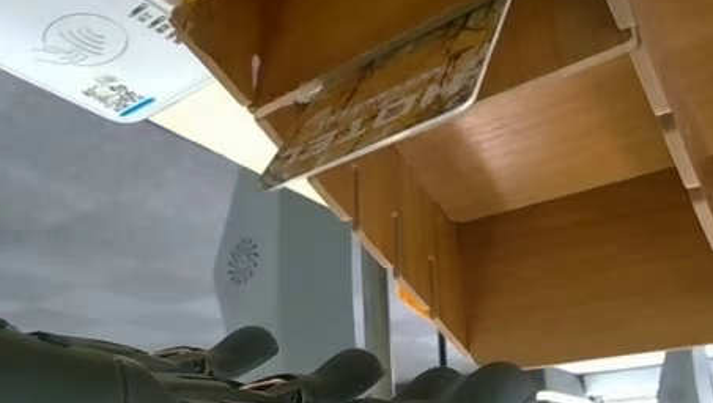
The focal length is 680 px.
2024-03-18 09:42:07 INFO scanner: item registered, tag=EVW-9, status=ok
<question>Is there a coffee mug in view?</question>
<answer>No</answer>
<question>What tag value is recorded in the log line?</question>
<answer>EVW-9</answer>
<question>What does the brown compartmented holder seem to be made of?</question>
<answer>It seems to be made of wood.</answer>
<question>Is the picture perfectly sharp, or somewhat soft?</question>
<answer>Somewhat soft and blurry</answer>
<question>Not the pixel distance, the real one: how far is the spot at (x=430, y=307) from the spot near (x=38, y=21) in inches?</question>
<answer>6.8 inches</answer>
